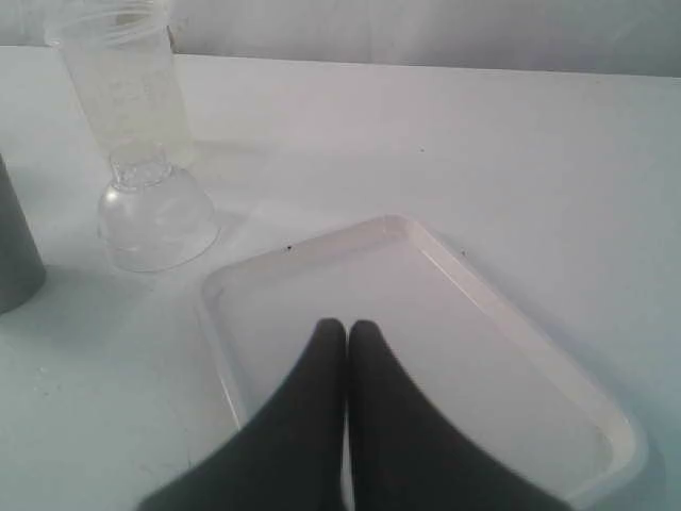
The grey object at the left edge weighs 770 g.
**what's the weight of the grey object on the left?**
The grey object weighs 770 g.

**Find the distance between the surface at (474, 135) and the camera. (in centimeters)**
Somewhere near 55.4 cm.

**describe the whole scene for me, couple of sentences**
A shallow, empty white tray sits on a pale tabletop, with the dark gripper fingers reaching in from the bottom of the view. To the left are a clear tapered cup, a clear dome-shaped piece in front of it, and part of a grey object cut off by the edge.

**Is the surface at (333, 253) less than 20 cm out from the lens?**
Nope.

**the depth at the white tray @ (458, 352)? (in centimeters)**
Somewhere near 31.8 cm.

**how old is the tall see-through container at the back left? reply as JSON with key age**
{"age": "can't tell from the photo"}

**Which one is more in the foreground, the surface at (643, 415) or the surface at (295, 283)?**
The surface at (643, 415), by the look of it.

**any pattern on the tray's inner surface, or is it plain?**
Plain, no pattern

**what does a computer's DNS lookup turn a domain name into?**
An IP address

